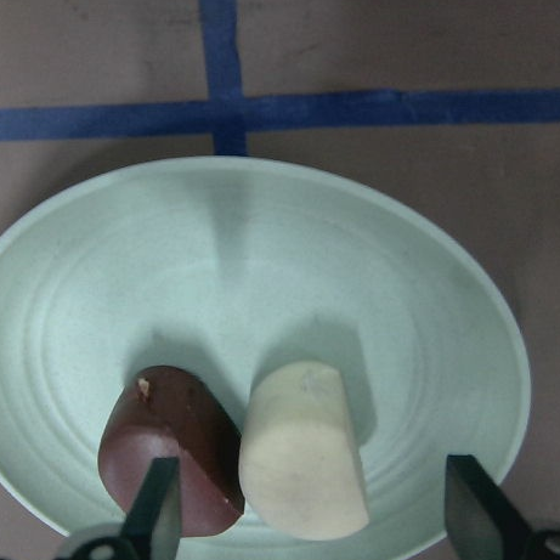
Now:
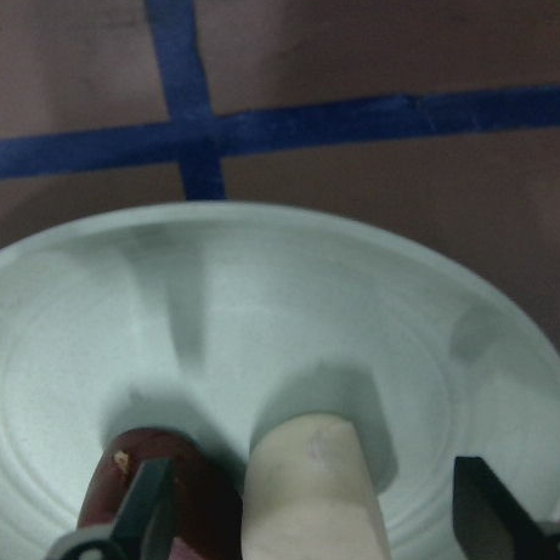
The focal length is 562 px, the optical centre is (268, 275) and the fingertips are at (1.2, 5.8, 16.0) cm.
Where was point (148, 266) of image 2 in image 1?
[180, 218]
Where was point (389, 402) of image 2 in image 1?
[371, 357]
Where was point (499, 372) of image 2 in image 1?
[465, 334]
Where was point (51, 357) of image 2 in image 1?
[91, 297]
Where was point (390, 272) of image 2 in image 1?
[377, 234]
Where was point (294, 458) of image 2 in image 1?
[288, 391]
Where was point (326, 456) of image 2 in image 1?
[314, 390]
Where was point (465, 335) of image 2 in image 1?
[438, 297]
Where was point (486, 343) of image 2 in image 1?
[455, 305]
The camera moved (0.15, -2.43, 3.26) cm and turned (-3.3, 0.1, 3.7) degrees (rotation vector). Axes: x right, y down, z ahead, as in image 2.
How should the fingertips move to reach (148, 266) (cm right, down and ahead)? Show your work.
Match in image 1: (180, 218)
Lens distortion: small
Corrected for the turn = (180, 218) rotated by (3.3, -0.1, -3.7) degrees = (174, 191)
Disparity in y = 191 − 266 = -75 px
Pixels from centre = 191 − 275 = -84 px
Depth = (focal length × move down − pixels from centre × move ahead) / disparity = (562 × (-2.43) − (-84) × 3.26) / (-75) = (-1365.66 − (-273.84)) / (-75) = -1091.82 / (-75) = 14.6 cm
Right of the camera = (x − centre x) × depth / focal length = (148 − 268) × 14.6 / 562 = -3.1 cm
Down from the camera = (y − centre y) × depth / focal length = (266 − 275) × 14.6 / 562 = -0.2 cm
Offset = (right, down, depth) − fingertips = (-3.1, -0.2, 14.6) − (1.2, 5.8, 16.0) = (-4.3, -6.0, -1.4) cm
If I closed now, would that point be between the fingertips? no
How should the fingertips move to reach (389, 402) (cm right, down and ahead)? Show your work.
Match in image 1: (371, 357)
Lens distortion: small
Corrected for the turn = (371, 357) rotated by (3.3, -0.1, -3.7) degrees = (373, 317)
Disparity in y = 317 − 402 = -85 px
Pixels from centre = 317 − 275 = 42 px
Depth = (focal length × move down − pixels from centre × move ahead) / disparity = (562 × (-2.43) − 42 × 3.26) / (-85) = (-1365.66 − 136.92) / (-85) = -1502.58 / (-85) = 17.7 cm
Right of the camera = (x − centre x) × depth / focal length = (389 − 268) × 17.7 / 562 = 3.8 cm
Down from the camera = (y − centre y) × depth / focal length = (402 − 275) × 17.7 / 562 = 4.0 cm
Offset = (right, down, depth) − fingertips = (3.8, 4.0, 17.7) − (1.2, 5.8, 16.0) = (2.6, -1.8, 1.7) cm
If I closed now, would that point be between the fingertips? no
